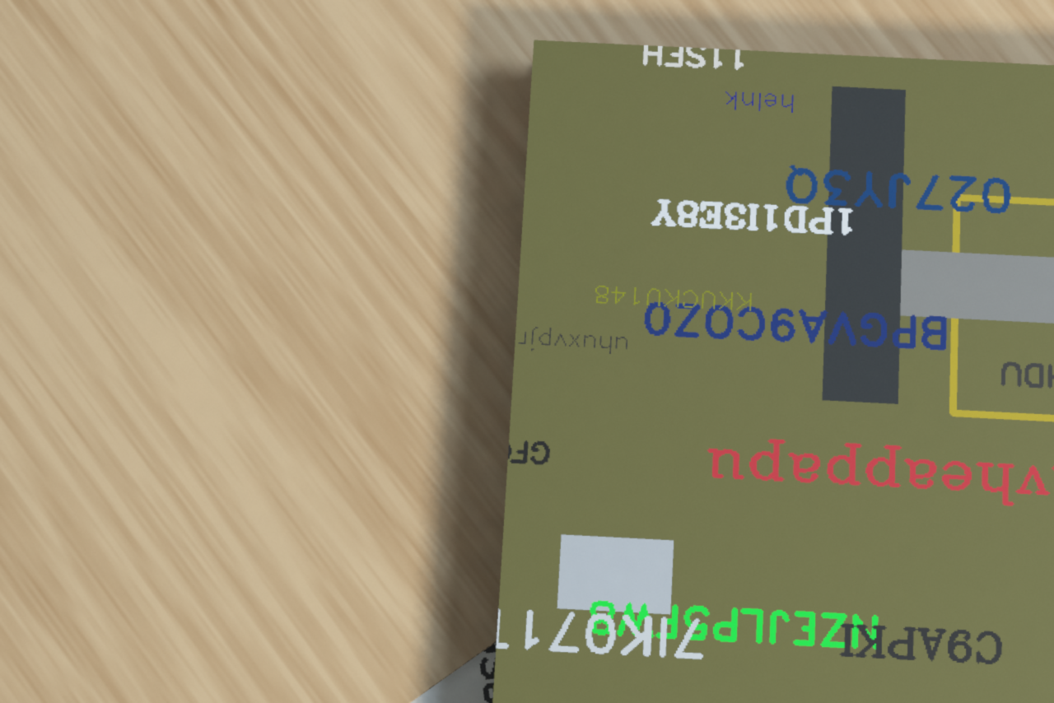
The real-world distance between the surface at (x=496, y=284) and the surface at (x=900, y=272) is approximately 83 millimetres.
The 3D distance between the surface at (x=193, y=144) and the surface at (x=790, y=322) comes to 131 millimetres.
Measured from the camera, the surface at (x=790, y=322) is 760 millimetres away.
